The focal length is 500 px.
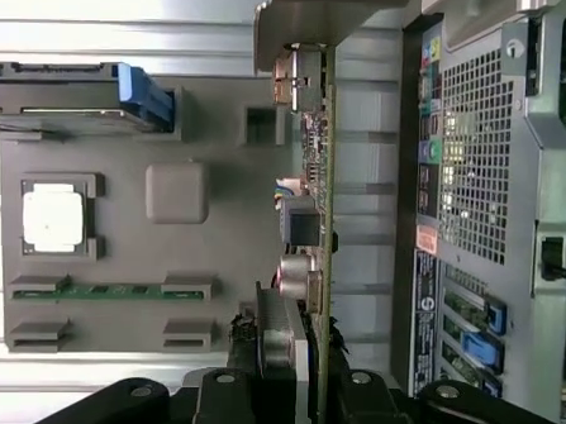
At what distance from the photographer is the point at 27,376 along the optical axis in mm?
386

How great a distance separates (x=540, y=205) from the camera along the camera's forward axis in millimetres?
225

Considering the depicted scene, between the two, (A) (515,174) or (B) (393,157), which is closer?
(A) (515,174)

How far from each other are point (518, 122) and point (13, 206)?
1.111 feet

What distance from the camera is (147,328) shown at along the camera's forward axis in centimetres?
38.0

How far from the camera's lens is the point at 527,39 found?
0.761 ft

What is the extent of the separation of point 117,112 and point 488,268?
20.5cm

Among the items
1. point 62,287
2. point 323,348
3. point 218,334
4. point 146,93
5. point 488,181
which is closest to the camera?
point 323,348

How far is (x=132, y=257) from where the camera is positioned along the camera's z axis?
37.4 centimetres

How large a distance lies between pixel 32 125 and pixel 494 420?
28.4cm

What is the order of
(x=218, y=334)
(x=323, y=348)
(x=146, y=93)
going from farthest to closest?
(x=218, y=334) → (x=146, y=93) → (x=323, y=348)

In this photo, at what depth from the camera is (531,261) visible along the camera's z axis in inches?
9.07

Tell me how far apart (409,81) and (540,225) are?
0.173 metres

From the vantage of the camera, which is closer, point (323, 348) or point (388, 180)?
point (323, 348)

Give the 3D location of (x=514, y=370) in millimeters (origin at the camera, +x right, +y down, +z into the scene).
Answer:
(111, 75, 245)

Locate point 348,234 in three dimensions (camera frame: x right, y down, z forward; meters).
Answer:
(0.051, 0.017, 0.393)

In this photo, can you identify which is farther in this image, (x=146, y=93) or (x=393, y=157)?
(x=393, y=157)

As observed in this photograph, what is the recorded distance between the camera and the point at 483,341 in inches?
10.53

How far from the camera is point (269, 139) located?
1.124ft

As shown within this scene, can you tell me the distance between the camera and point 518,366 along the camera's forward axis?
241mm

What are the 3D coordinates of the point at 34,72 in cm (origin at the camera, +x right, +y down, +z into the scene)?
(-11.1, -6.2, 21.4)

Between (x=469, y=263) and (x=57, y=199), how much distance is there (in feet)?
0.911

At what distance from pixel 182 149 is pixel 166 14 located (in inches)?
4.04
